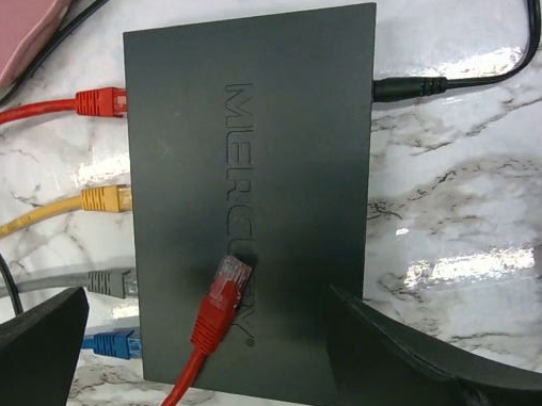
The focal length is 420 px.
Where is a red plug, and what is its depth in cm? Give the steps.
Position in the image: (217, 315)
Edges: (204, 298), (236, 314)
Apparent size = sqrt((236 - 204)**2 + (314 - 298)**2) = 36 px
Physical size ~ 1.5 cm
Depth = focal length * physical size / apparent size = 420 * 1.5 / 36 = 17.5 cm
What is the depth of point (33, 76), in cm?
21.7
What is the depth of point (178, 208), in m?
0.180
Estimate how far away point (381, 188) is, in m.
0.178
